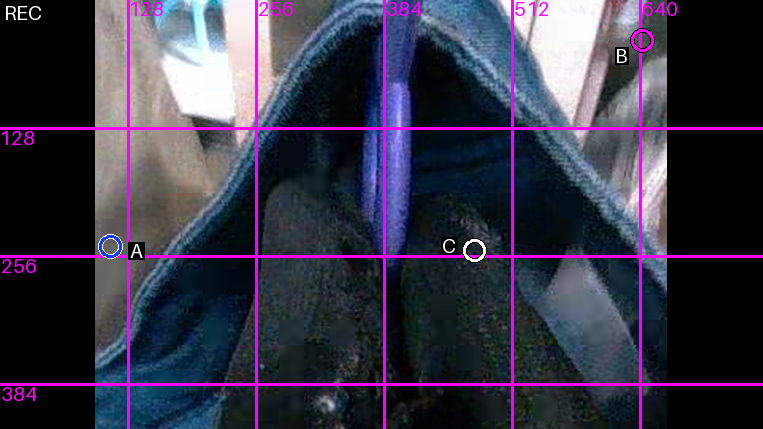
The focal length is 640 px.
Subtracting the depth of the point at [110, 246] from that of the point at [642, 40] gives 403 mm.
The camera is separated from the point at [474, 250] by 74 mm.
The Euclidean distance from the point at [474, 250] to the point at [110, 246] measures 299 mm.
